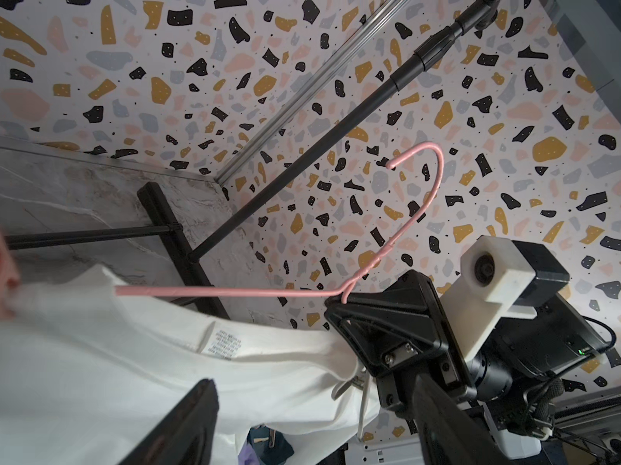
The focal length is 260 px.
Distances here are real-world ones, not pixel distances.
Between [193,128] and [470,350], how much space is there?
2.432 ft

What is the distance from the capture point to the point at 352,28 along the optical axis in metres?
0.734

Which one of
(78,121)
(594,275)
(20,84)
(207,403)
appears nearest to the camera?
(207,403)

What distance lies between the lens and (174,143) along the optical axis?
699mm

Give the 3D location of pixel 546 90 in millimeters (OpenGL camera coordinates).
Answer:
(562, 317, -622)

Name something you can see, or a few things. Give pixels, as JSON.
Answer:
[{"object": "hanger", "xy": [230, 292]}]

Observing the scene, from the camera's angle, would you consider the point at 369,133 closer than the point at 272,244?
Yes

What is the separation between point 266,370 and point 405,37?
0.829 meters

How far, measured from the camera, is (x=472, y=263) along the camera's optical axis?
177 mm

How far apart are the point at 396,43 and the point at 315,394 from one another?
0.815 meters

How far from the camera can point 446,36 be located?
15.29 inches

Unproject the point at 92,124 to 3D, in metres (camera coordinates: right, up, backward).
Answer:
(-0.431, 0.200, -0.537)

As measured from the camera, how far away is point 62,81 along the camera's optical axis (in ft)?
1.465

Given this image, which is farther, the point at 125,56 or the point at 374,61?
the point at 374,61

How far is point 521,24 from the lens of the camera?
63.5 centimetres

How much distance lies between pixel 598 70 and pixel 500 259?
2.537 feet

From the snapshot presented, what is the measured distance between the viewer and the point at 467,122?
2.217ft

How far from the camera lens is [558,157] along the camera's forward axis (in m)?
0.615
